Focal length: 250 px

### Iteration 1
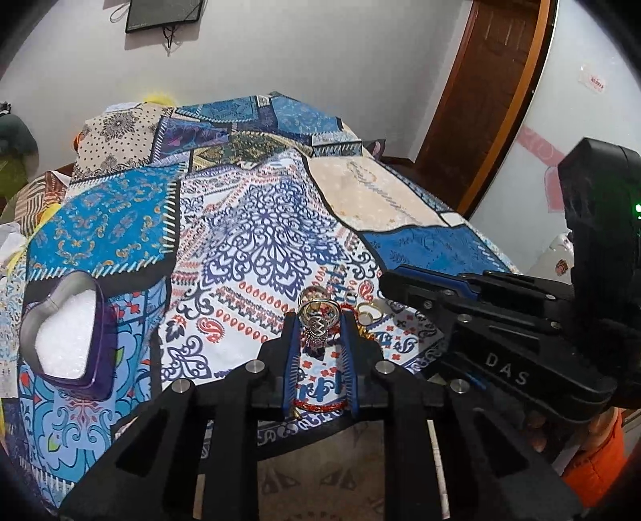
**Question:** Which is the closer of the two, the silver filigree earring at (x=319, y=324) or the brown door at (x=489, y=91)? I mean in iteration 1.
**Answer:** the silver filigree earring

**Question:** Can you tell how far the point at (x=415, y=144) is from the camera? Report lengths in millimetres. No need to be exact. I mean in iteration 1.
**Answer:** ~1999 millimetres


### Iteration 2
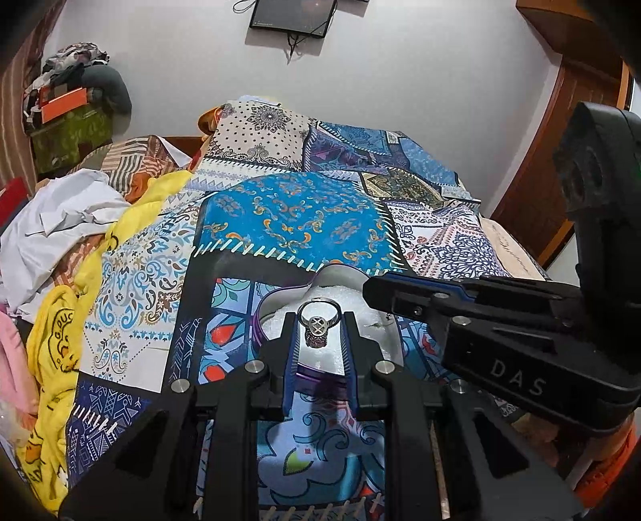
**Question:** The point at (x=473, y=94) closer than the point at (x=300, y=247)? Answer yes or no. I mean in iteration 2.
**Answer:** no


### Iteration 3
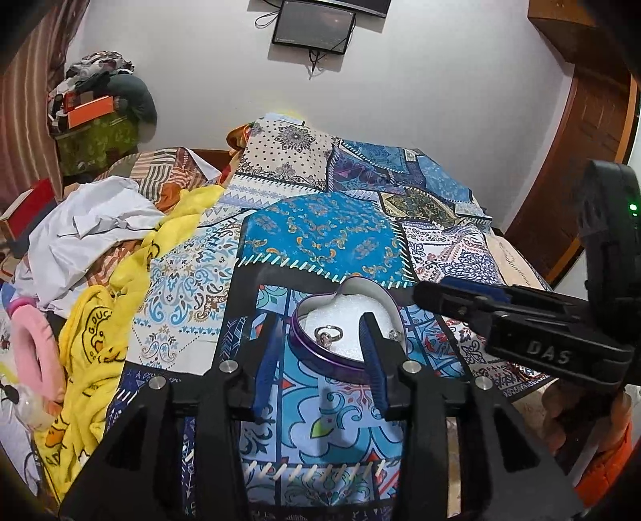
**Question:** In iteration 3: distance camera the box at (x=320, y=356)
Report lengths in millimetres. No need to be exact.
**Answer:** ~175 millimetres

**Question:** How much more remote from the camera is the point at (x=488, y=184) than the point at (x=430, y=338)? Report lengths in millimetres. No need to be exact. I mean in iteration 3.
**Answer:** ~1421 millimetres

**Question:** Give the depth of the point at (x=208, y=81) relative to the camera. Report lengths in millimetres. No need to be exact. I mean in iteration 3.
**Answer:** ~1047 millimetres

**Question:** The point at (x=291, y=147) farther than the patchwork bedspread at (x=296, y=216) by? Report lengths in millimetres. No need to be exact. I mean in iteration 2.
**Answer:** ~246 millimetres

